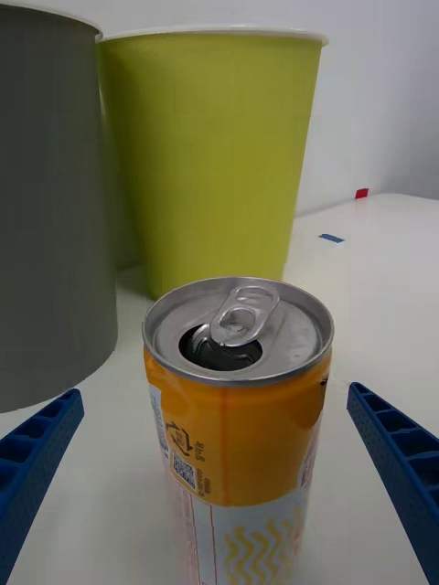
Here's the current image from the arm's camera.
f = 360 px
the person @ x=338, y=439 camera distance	no person in this image
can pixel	x=236, y=420
